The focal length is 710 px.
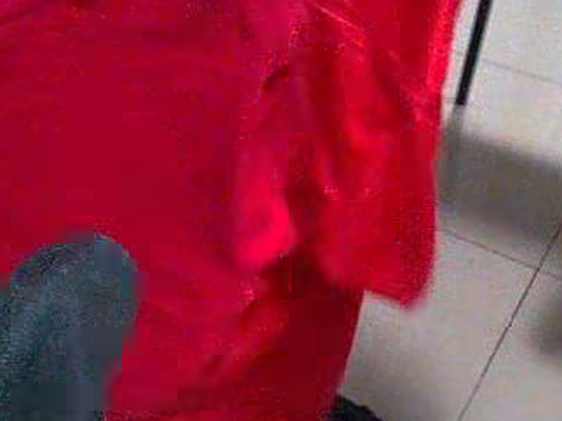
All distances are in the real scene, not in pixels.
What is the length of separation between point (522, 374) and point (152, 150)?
2.709 feet

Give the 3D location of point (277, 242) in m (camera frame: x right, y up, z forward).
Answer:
(-0.001, -0.018, 0.398)

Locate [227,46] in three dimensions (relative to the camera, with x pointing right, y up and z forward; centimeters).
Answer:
(-2.3, 7.0, 30.3)

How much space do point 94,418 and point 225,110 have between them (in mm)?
245

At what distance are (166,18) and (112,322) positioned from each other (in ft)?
0.74

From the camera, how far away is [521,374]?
39.43 inches

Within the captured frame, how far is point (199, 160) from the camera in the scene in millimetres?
337

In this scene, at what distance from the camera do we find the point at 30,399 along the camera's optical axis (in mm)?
68

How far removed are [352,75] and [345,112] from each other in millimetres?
21

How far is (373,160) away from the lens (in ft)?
1.23

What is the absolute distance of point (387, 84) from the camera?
1.153 ft

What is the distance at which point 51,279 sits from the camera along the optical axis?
0.08 m

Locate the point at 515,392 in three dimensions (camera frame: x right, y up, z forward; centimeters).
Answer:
(33.0, -25.5, 98.3)

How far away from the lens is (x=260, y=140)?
355mm

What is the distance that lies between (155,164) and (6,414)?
0.912ft

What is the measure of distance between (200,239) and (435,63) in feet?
0.48

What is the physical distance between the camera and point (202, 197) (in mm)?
350

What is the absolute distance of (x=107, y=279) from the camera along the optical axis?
0.09 meters
